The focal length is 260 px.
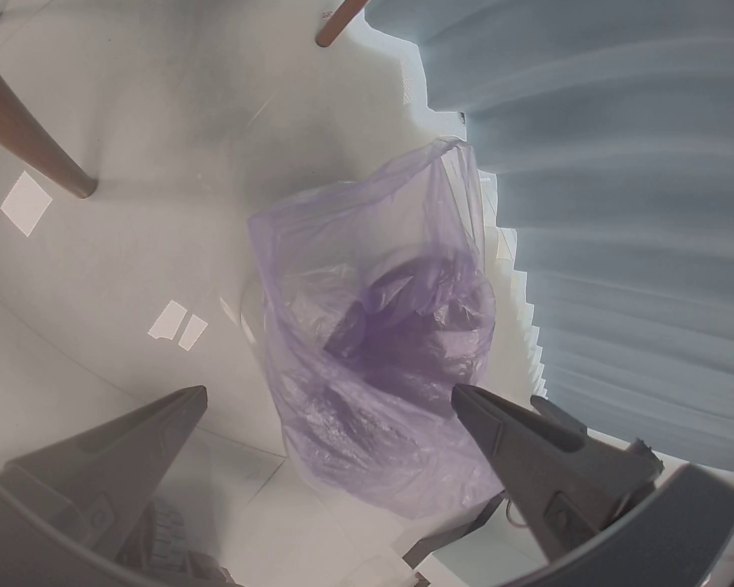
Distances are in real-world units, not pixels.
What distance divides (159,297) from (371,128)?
442 millimetres

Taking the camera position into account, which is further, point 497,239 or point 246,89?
point 497,239

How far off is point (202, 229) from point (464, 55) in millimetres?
516

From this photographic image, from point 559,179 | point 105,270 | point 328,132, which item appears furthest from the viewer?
point 559,179

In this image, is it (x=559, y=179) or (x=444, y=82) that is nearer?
(x=444, y=82)

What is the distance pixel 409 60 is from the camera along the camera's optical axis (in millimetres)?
432

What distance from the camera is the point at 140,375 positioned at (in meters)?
0.266

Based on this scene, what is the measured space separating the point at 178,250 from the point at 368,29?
536 millimetres

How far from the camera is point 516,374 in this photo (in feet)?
3.683

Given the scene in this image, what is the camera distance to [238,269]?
32.8cm

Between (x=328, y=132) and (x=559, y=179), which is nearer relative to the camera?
(x=328, y=132)

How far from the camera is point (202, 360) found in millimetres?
320

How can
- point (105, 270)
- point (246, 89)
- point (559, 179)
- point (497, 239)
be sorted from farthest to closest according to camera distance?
point (497, 239) > point (559, 179) > point (246, 89) > point (105, 270)

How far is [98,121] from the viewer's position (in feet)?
0.541

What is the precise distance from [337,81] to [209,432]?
2.045ft

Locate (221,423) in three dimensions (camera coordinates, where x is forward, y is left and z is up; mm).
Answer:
(356, 222, -215)

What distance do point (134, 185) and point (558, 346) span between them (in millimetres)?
1441

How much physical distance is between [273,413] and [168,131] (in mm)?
459

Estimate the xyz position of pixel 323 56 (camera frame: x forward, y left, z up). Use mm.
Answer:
(329, 59, 398)

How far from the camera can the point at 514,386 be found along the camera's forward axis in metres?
1.144

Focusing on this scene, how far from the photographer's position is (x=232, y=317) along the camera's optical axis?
336mm

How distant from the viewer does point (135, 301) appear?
9.77 inches

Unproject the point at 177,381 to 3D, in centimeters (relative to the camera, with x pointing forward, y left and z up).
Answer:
(30.2, 26.1, -13.3)
